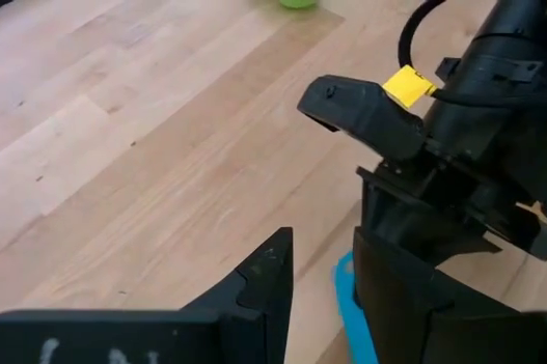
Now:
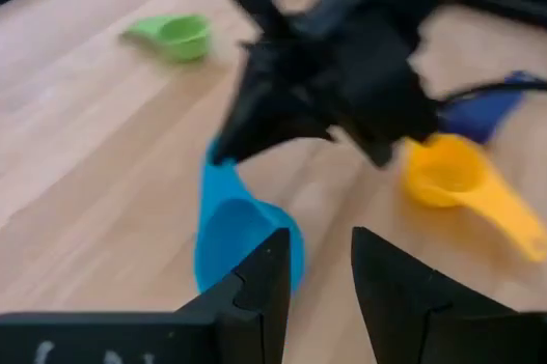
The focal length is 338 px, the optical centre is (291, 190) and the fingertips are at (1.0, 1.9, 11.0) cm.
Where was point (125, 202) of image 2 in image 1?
[231, 145]
